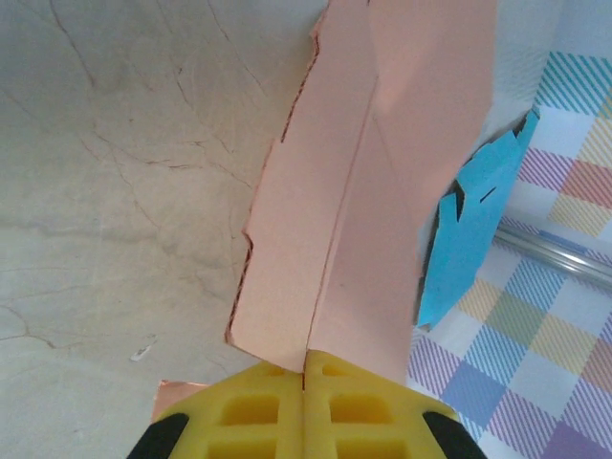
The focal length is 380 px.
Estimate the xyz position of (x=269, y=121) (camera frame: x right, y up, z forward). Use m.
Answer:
(-0.013, 0.044, 0.152)

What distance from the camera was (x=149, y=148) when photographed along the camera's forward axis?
11.7 cm

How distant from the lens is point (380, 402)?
6.9cm

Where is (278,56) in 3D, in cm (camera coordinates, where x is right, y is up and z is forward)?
(-0.8, 6.5, 14.0)

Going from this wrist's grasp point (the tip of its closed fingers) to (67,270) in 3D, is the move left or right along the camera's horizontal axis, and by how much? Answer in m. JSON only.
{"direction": "left", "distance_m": 0.072}

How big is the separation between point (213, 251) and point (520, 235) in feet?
2.73

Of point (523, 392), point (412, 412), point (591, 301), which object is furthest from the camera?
point (591, 301)

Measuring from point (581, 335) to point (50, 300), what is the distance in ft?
2.88

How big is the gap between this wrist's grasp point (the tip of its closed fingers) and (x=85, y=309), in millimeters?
80

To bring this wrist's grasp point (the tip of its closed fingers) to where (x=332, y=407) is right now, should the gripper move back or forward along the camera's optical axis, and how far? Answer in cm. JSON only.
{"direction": "back", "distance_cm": 2.3}

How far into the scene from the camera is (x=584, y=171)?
60.7 cm

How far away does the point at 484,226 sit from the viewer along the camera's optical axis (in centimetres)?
49.3

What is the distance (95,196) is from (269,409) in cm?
8.0

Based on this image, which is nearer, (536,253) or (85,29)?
(85,29)

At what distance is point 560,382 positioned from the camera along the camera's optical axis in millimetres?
680

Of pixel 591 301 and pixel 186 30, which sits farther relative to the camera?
pixel 591 301

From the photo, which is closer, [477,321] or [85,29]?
[85,29]

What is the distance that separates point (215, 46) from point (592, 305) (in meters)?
0.89

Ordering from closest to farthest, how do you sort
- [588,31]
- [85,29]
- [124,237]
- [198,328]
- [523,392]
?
1. [85,29]
2. [124,237]
3. [198,328]
4. [588,31]
5. [523,392]

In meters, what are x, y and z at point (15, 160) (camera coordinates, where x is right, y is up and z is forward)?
(-0.070, 0.017, 0.091)

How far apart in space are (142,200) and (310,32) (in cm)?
9.1

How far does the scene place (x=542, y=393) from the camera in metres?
0.68

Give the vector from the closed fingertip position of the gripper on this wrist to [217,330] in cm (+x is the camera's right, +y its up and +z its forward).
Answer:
(-4.2, -1.5, 9.4)

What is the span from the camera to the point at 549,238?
783 mm

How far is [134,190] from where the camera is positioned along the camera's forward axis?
0.12m

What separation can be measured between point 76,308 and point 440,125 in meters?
0.27

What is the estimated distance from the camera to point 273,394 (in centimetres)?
7.0
